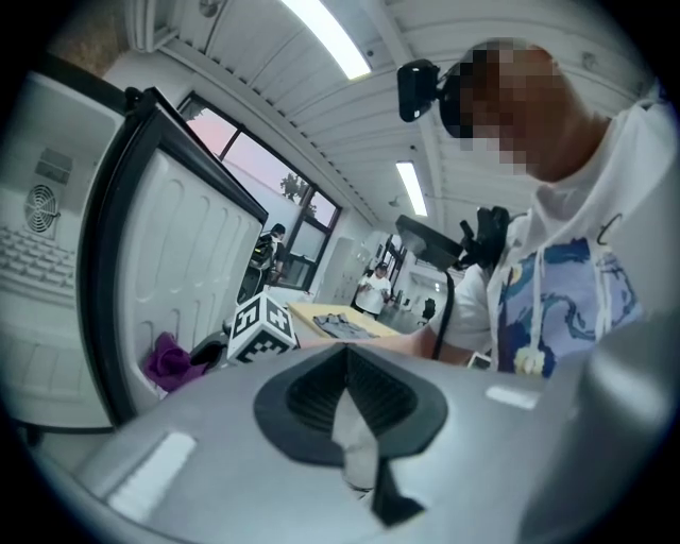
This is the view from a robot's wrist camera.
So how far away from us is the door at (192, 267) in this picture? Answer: It's about 7.8 in away.
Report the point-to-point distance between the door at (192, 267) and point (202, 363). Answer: Close to 6.0 in.
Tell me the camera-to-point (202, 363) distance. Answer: Looks like 7.1 in.
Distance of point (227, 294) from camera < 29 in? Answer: Yes
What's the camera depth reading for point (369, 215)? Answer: Roughly 132.1 in.
